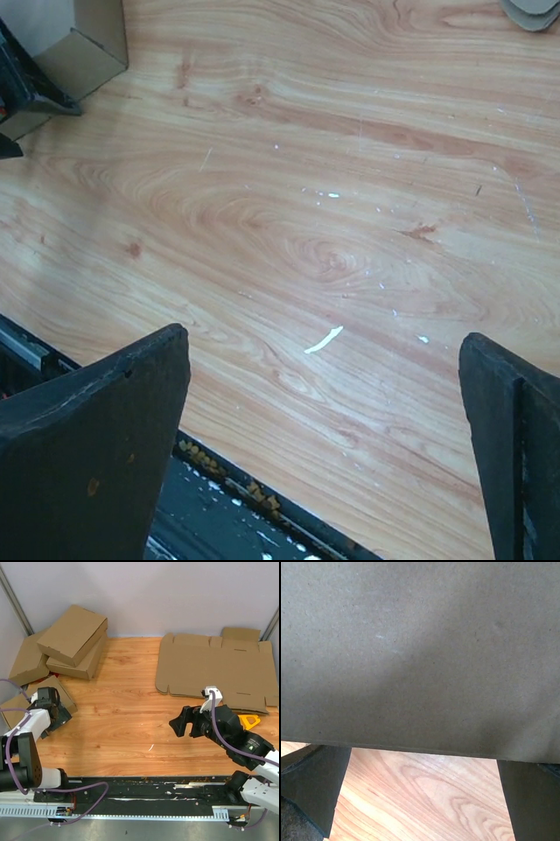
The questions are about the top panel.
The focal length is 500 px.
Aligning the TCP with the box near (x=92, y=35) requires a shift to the left.
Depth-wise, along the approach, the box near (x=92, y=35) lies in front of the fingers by 37.9 cm.
